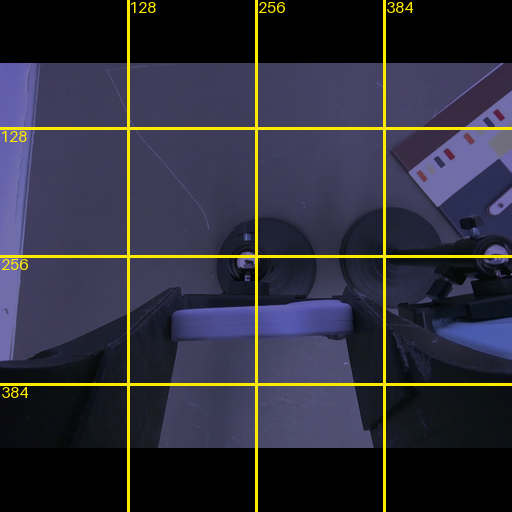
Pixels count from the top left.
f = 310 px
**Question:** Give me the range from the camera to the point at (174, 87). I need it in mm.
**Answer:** approx. 381 millimeters

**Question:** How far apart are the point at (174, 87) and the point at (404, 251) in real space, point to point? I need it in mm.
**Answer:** approx. 329 millimeters

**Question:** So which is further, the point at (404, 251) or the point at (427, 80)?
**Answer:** the point at (427, 80)

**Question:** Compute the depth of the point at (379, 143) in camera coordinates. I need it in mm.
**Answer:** approx. 361 millimeters

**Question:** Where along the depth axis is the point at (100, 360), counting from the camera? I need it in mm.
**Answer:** approx. 74 millimeters

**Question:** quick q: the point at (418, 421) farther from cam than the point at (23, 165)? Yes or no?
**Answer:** no

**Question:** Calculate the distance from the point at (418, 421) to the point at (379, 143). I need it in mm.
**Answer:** approx. 348 millimeters

